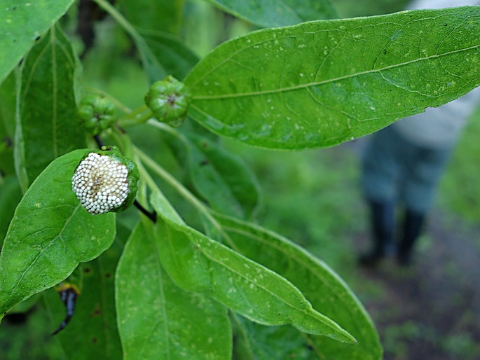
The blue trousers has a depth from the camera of 4.4 metres.
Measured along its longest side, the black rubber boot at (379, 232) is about 0.4 metres.
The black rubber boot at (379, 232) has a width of 0.1 metres.
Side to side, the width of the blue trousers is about 0.4 metres.
